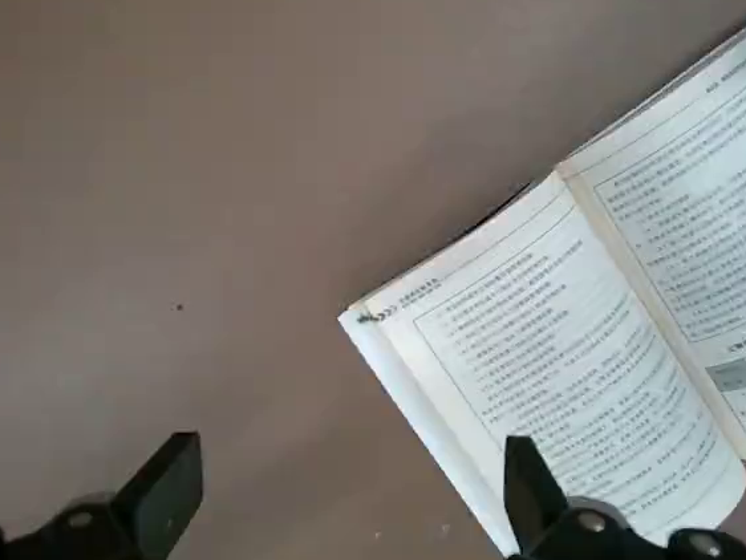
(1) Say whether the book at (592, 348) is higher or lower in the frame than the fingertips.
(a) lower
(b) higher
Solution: b
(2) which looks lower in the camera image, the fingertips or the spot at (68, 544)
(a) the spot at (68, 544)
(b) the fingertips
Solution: a
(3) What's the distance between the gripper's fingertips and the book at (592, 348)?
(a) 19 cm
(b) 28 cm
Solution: a
